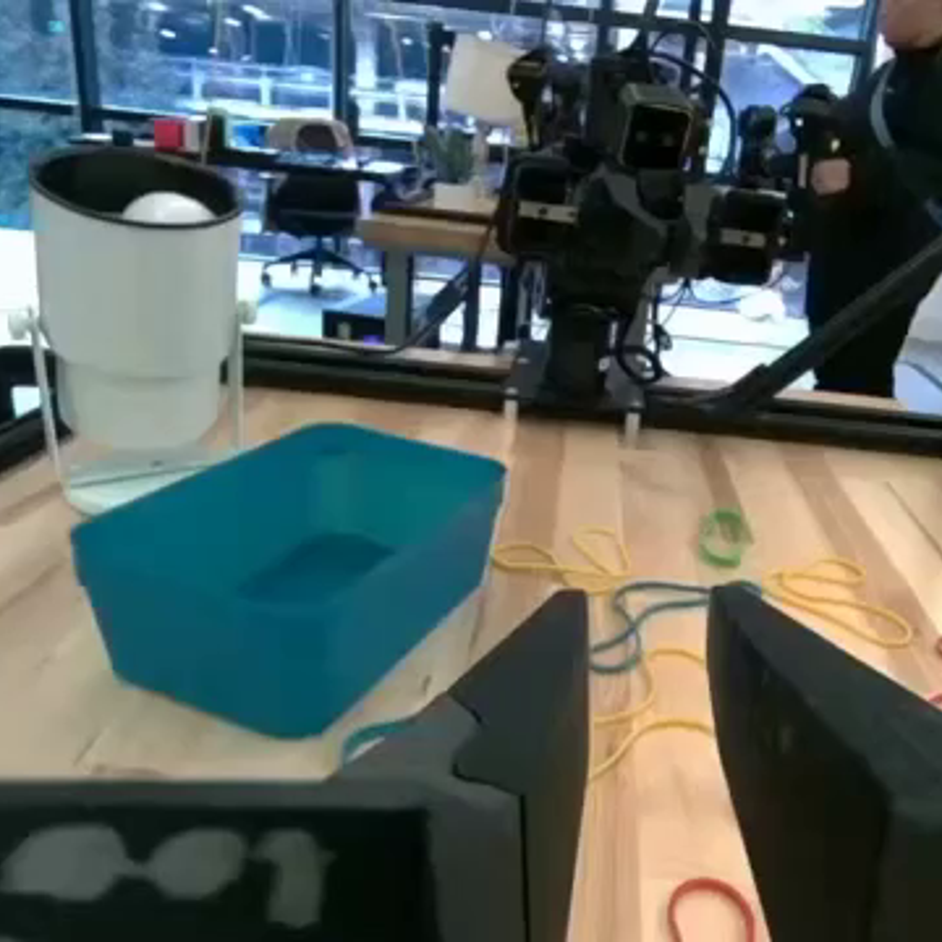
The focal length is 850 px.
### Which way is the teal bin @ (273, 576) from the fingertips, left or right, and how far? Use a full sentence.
With respect to the gripper tips, the lateral displacement of the teal bin is 17.7 cm left.

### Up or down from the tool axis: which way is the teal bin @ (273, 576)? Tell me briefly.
It's down in the gripper's frame.

